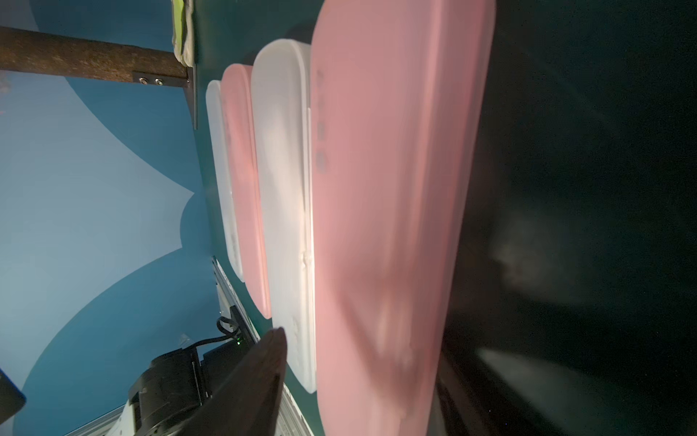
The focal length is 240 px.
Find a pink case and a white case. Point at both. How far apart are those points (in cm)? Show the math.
Pink case: at (236, 96), depth ≈ 19.3 cm
White case: at (219, 141), depth ≈ 26.6 cm
Difference across the image ≈ 5.5 cm
Depth difference = 26.6 - 19.3 = 7.3 cm
Total distance = sqrt(difference across the image^2 + depth difference^2) = sqrt(5.5^2 + 7.3^2) = 9.1 cm
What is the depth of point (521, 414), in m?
0.075
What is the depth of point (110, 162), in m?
0.488
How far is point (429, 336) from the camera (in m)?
0.077
